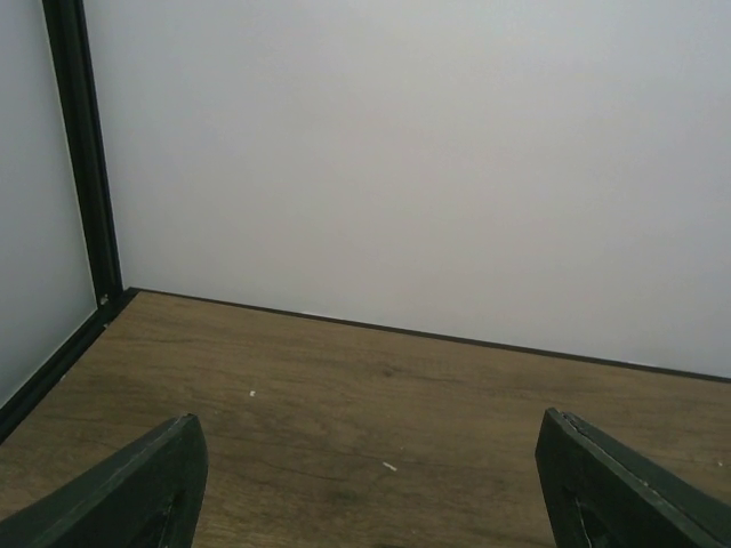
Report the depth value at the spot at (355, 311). Close to 70.7cm.
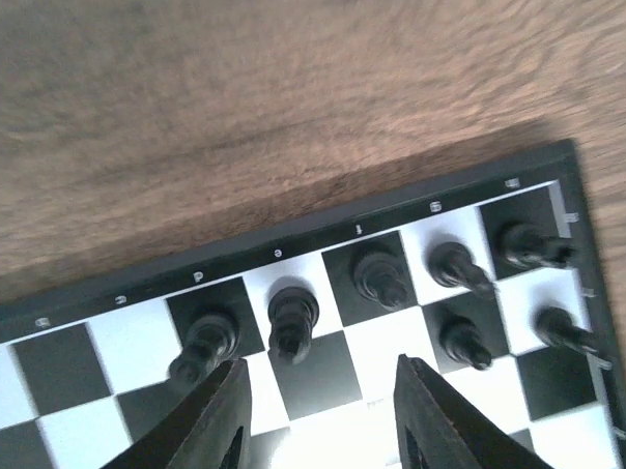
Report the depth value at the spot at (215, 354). Close to 13.4cm.
